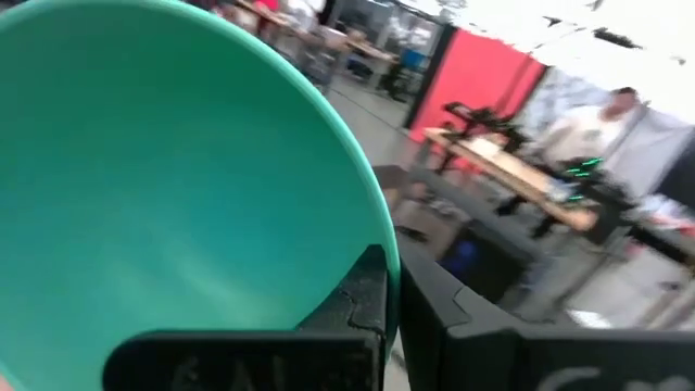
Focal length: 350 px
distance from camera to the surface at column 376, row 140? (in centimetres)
474 centimetres

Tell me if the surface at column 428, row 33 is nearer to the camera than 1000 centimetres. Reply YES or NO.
YES

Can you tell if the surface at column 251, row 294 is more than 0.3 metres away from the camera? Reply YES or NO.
NO

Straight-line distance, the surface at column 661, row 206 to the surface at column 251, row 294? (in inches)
104 inches

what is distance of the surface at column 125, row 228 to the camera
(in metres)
0.14 metres

